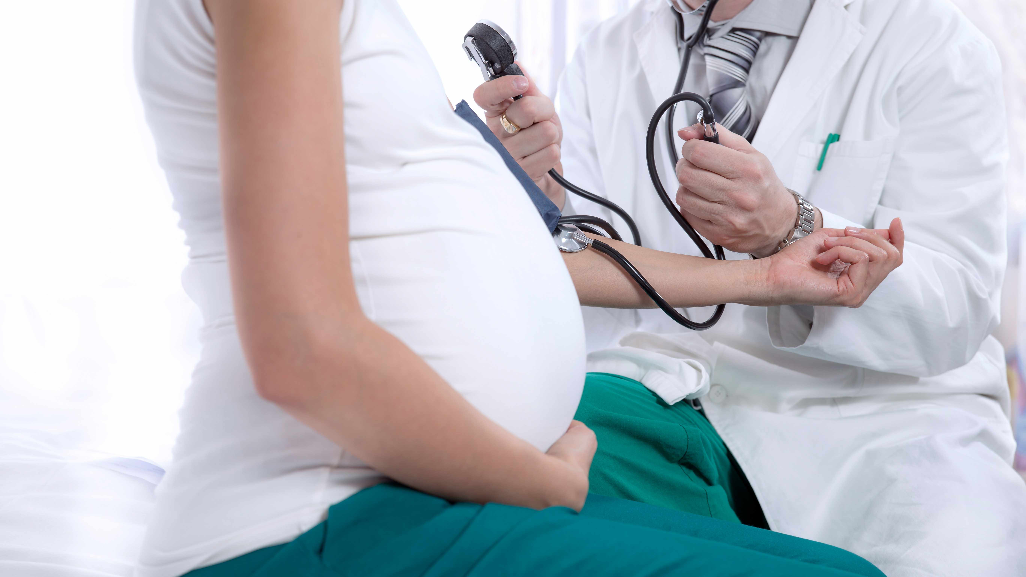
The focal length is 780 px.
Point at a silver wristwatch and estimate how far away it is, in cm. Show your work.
Pixel: (799, 223)
Opposite edges: (779, 252), (810, 203)
Size in pixels = √((810 − 779)² + (252 − 203)²) = 58 px
Physical size ≈ 6.7 cm
Depth = focal length × physical size / size in pixels = 780 × 6.7 / 58 = 90.1 cm
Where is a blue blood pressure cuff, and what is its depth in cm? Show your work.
Pixel: (513, 167)
Opposite edges: (460, 101), (557, 223)
Size in pixels = √((557 − 460)² + (223 − 101)²) = 156 px
Physical size ≈ 15.2 cm
Depth = focal length × physical size / size in pixels = 780 × 15.2 / 156 = 76.0 cm
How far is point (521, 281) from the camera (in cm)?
57.9
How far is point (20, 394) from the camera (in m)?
0.843
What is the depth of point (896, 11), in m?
1.045
